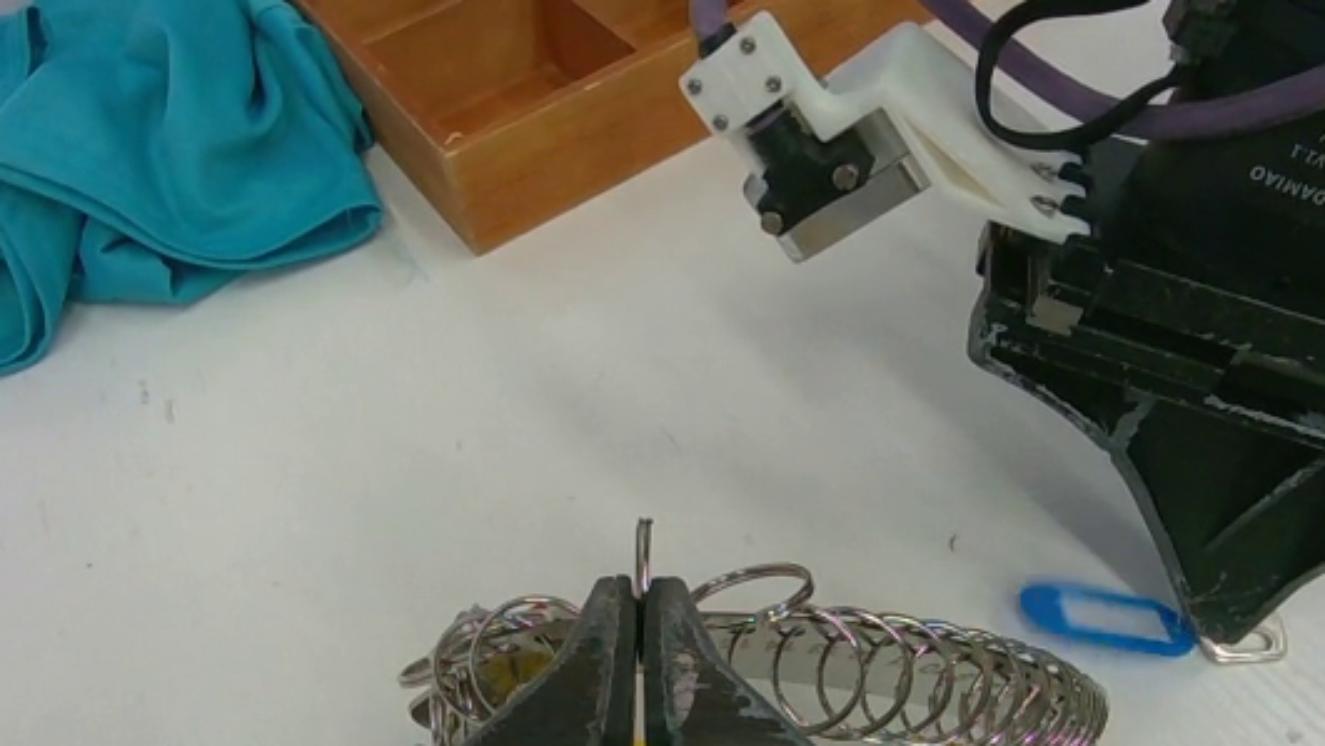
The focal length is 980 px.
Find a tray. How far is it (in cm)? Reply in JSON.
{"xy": [510, 76], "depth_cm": 43.1}
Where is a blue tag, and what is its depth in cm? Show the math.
Location: (1049, 605)
Edge pixels: (1018, 602), (1195, 635)
Size in pixels = sqrt((1195 - 1018)**2 + (635 - 602)**2) = 180 px
Actual size ~ 4.8 cm
Distance = focal length * actual size / size in pixels = 980 * 4.8 / 180 = 26.1 cm
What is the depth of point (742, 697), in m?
0.097
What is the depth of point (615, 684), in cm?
10.0
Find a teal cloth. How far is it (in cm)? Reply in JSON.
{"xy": [138, 138], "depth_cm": 36.1}
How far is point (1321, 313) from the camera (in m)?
0.178
